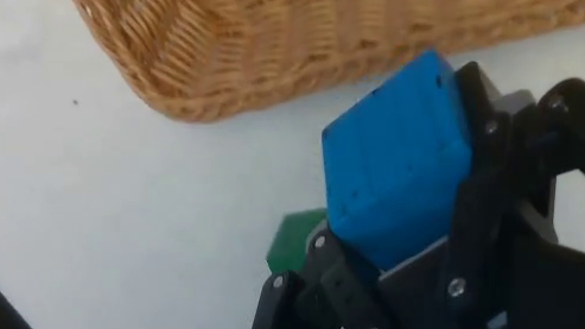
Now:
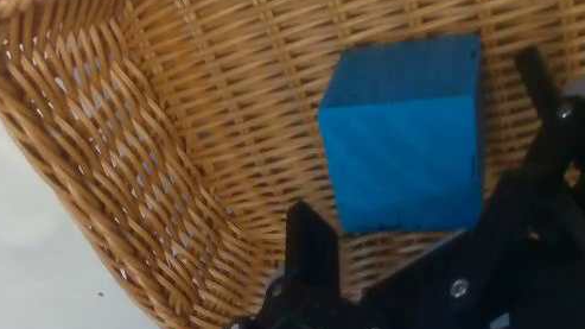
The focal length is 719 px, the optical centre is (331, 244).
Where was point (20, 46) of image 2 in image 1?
out of view
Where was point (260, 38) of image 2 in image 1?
out of view
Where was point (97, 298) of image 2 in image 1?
[73, 107]
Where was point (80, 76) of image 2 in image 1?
out of view
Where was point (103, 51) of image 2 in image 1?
out of view
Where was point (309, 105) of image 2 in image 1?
out of view
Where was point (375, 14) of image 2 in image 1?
out of view
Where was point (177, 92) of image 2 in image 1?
out of view
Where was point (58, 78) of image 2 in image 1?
out of view
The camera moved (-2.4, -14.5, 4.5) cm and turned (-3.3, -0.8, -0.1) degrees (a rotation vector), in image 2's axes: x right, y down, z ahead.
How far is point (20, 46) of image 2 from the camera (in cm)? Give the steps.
Match in image 1: out of view, so can't triangulate
Estimated depth ≈ 25.2 cm
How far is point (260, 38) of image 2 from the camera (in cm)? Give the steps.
Match in image 1: out of view, so can't triangulate
Estimated depth ≈ 27.8 cm
